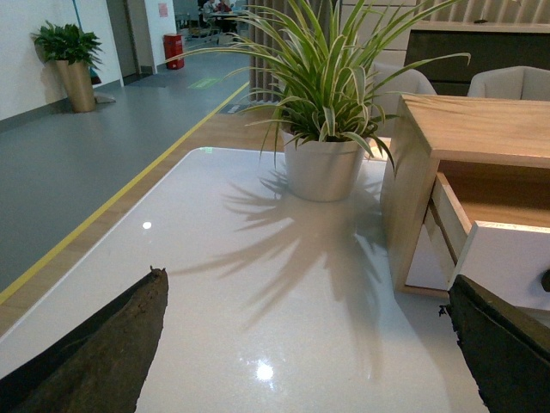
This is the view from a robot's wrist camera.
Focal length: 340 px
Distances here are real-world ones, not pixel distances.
Next, the distance between the point at (15, 359) and the point at (351, 98). -> Somewhere around 57.2 centimetres.
Under 20 centimetres from the camera, the box at (482, 129)? Yes or no? Not visible? Then just say 'not visible'. -> no
How far away from the viewer does the point at (314, 100) sit? -> The depth is 57.9 centimetres.
Distance from camera to the point at (296, 217) minus distance to the drawer at (506, 267): what is it? Not visible? Then just say 'not visible'. -> About 36.5 centimetres further away.
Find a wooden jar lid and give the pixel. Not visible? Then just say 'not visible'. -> not visible
